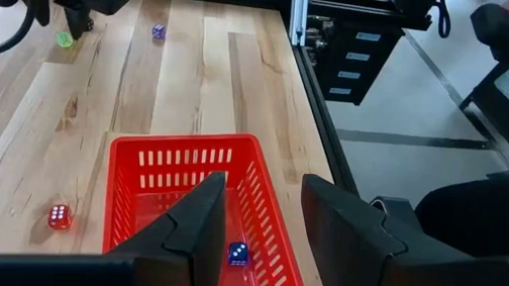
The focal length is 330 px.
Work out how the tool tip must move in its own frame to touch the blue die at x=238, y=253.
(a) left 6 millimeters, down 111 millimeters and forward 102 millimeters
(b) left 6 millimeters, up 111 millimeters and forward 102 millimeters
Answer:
a
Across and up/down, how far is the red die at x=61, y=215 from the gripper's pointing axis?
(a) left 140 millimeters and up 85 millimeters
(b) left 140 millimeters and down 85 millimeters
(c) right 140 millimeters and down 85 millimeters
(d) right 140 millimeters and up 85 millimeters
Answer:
b
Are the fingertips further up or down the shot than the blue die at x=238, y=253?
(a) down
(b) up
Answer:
b
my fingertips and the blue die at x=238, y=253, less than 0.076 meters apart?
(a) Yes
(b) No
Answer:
b
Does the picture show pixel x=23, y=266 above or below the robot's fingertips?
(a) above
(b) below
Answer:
b
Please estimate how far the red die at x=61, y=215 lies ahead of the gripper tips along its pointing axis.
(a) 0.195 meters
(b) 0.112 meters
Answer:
b
